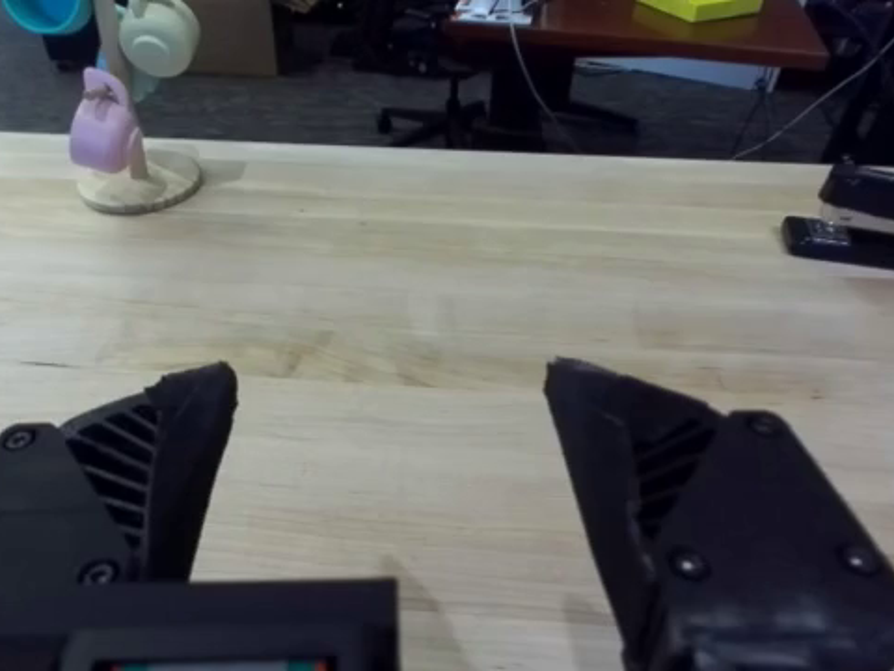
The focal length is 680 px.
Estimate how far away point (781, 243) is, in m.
0.522
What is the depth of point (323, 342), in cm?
43.1
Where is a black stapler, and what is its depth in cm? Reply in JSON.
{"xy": [876, 202], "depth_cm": 48.5}
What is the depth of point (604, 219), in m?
0.546
